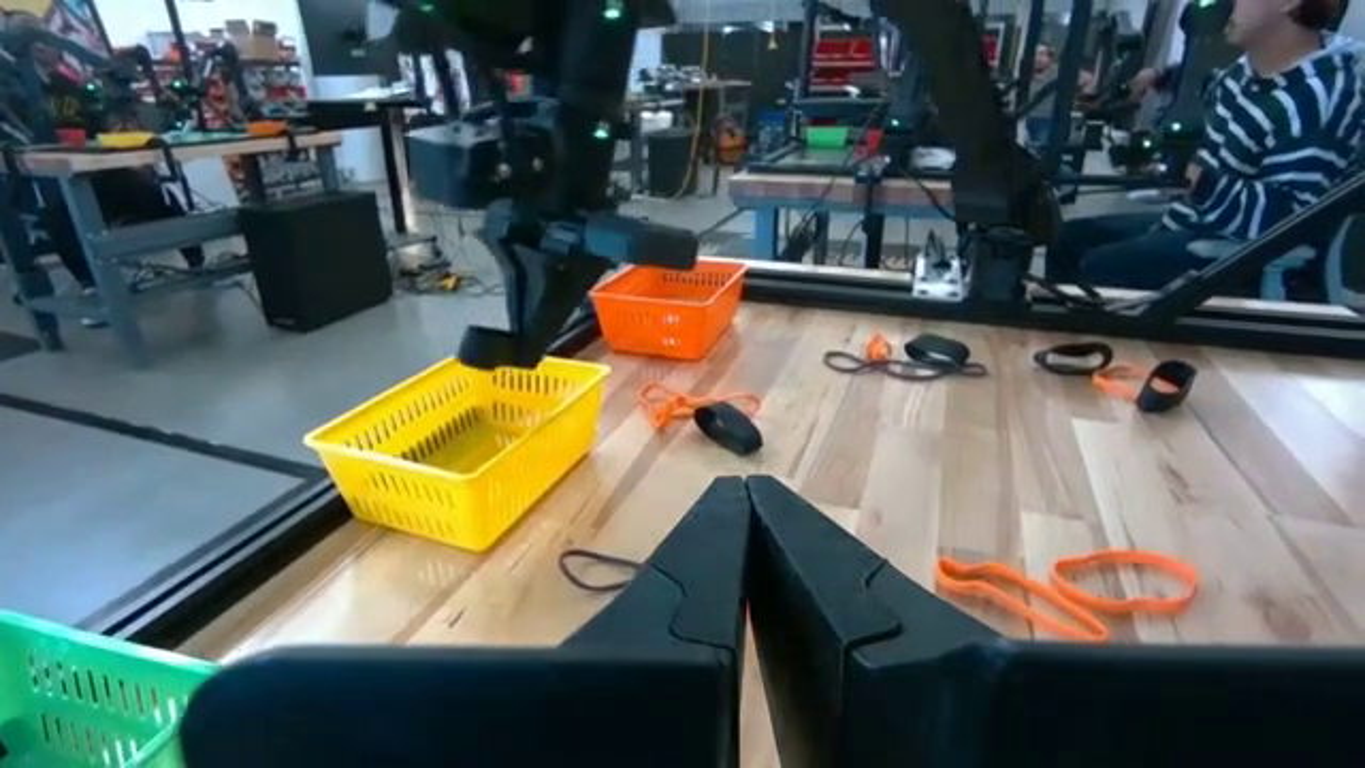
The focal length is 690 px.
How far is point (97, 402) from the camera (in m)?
2.556
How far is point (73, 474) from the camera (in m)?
2.090
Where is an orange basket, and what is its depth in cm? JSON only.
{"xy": [666, 310], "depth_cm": 60.4}
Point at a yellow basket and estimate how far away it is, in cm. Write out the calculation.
Pixel: (419, 438)
Endpoints: (354, 515), (604, 377)
Size in pixels = sqrt((604 - 354)**2 + (515 - 377)**2) = 286 px
True size ~ 16.4 cm
Depth = focal length * true size / size in pixels = 690 * 16.4 / 286 = 39.6 cm
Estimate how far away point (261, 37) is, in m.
3.776
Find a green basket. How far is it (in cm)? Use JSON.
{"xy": [97, 692], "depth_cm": 23.7}
